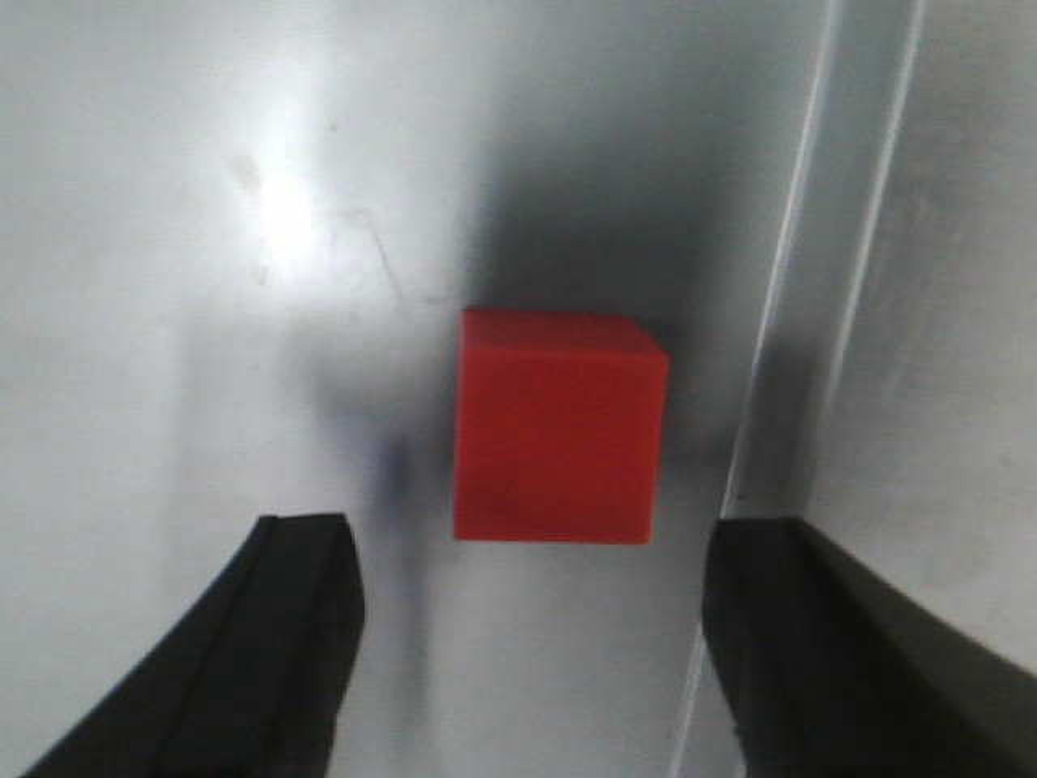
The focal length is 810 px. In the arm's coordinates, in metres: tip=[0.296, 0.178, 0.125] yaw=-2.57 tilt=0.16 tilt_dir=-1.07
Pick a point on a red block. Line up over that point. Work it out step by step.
Red block: pixel (563, 389)
Spot straight below the gripper: (515, 526)
Error right in the picture ~ 0.007 m
Error up in the picture ~ 0.023 m
Picture right, in the arm's axes = (cos(yaw), sin(yaw)) = (cos(-2.57), sin(-2.57)) = (-0.841, -0.541)
Picture up, in the arm's axes = (-sin(yaw), cos(yaw)) = (0.541, -0.841)
Move = error right * picture right + error up * picture up = 0.007 * (-0.841, -0.541) + 0.023 * (0.541, -0.841) = (0.007, -0.023) m
Goal = tip + move = (0.296, 0.178) + (0.007, -0.023) = (0.303, 0.155) m
Length of the move = sqrt(0.007**2 + (-0.023)**2) = 0.024 m
Lined up before moving (within 0.02 m)? 0.024 >= 0.02, so no
